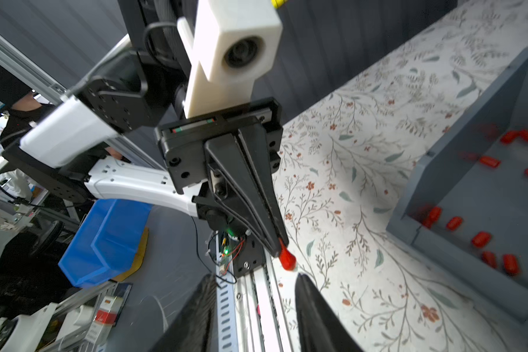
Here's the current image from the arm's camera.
Prompt: How distant is the grey bin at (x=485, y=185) from the gripper fingertips?
A. 54.5 centimeters
B. 24.3 centimeters
C. 36.4 centimeters
Response: C

